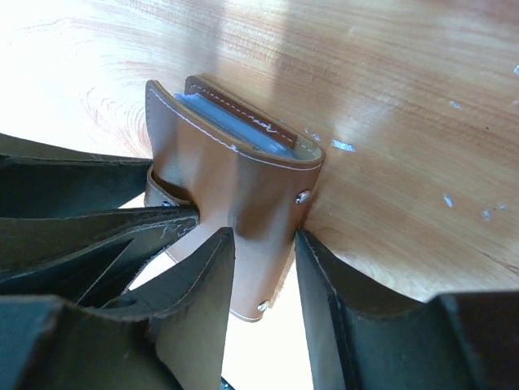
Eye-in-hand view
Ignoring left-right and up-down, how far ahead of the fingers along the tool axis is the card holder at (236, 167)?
0.3 inches

